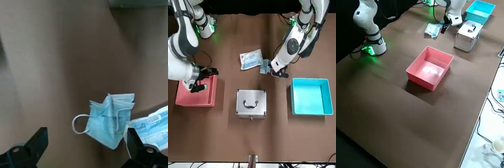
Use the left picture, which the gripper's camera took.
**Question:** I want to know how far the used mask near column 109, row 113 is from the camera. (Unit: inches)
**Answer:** The camera is 11.2in from the used mask near column 109, row 113.

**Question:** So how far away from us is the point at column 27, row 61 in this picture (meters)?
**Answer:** It's about 0.276m away.

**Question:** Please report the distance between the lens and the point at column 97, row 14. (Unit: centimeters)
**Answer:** Approximately 25.4cm.

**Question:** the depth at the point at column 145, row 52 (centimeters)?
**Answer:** The camera is 27.9cm from the point at column 145, row 52.

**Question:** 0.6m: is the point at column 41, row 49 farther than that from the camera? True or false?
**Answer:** false

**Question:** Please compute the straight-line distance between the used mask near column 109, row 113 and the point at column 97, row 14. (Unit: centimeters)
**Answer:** It comes to 19.7cm.

